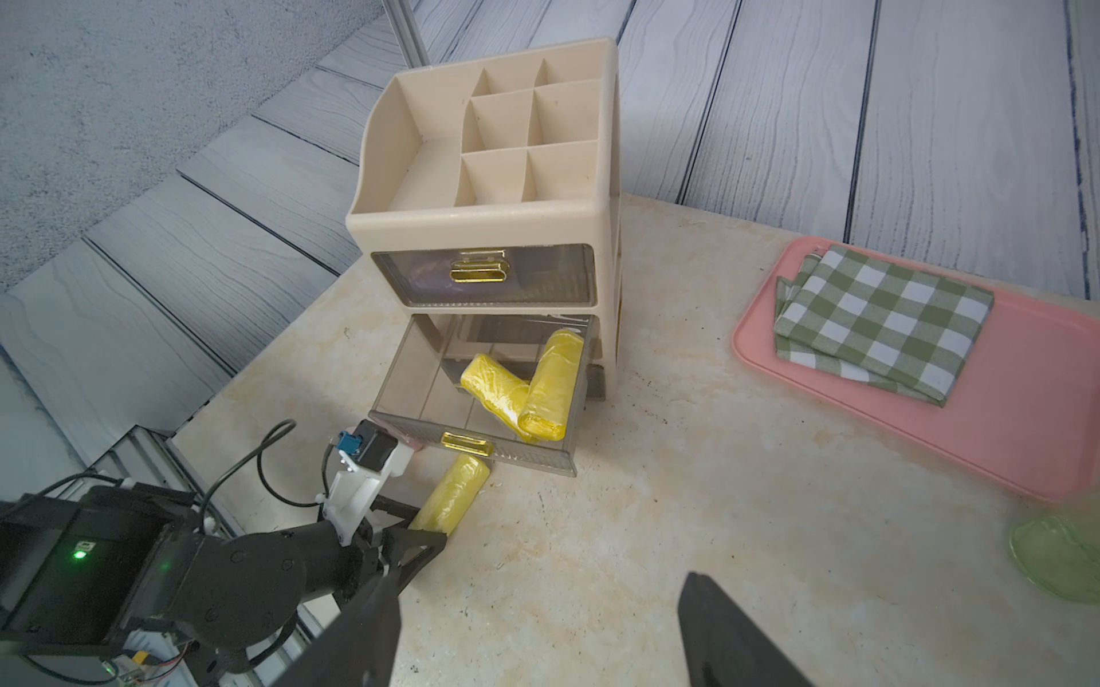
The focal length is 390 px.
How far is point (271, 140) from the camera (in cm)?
59.7
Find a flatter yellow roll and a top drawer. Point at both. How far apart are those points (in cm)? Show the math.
Flatter yellow roll: at (544, 416), depth ≈ 31.6 cm
Top drawer: at (525, 275), depth ≈ 32.2 cm
Gap across the image ≈ 11.0 cm
Depth gap = 32.2 - 31.6 = 0.6 cm
Straight-line distance = √(gap across the image² + depth gap²) = √(11.0² + 0.6²) = 11.0 cm
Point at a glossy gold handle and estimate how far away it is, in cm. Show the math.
Position in the image: (456, 442)
Edges: (441, 438), (493, 450)
Apparent size = √((493 - 441)² + (450 - 438)²) = 53 px
True size ≈ 4.8 cm
Distance from the camera = focal length × true size / apparent size = 390 × 4.8 / 53 = 35.3 cm
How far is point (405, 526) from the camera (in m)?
0.401
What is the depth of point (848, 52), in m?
0.409
